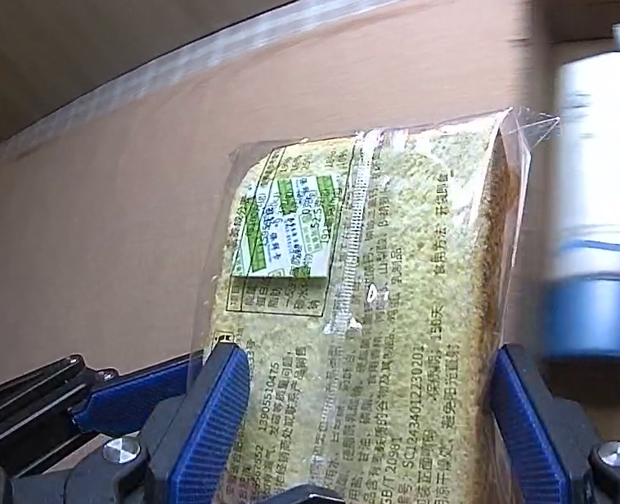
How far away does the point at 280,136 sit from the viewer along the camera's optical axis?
331 mm

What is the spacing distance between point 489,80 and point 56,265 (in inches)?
15.60

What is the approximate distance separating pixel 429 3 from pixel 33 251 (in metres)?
0.436

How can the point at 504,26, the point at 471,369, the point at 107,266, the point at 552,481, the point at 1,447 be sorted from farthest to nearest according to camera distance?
the point at 107,266 → the point at 504,26 → the point at 1,447 → the point at 471,369 → the point at 552,481

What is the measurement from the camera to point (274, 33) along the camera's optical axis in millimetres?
387

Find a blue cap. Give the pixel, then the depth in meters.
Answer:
[596,319], 0.159 meters

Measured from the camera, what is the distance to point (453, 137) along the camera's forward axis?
114 millimetres

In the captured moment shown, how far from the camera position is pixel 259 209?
136mm

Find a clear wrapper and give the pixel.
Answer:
[373,277]

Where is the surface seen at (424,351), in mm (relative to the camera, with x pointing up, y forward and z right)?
(-21, 103, 24)

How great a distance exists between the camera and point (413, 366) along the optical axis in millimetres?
104

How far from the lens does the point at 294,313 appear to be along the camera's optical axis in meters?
0.122

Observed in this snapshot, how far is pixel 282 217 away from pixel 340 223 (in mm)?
18

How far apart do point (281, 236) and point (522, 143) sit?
66mm

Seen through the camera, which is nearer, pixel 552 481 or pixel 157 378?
pixel 552 481

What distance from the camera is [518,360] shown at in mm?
100

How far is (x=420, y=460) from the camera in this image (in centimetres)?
9.8

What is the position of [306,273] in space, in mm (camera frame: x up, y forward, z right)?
(-5, 123, -1)

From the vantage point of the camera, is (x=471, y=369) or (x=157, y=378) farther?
(x=157, y=378)
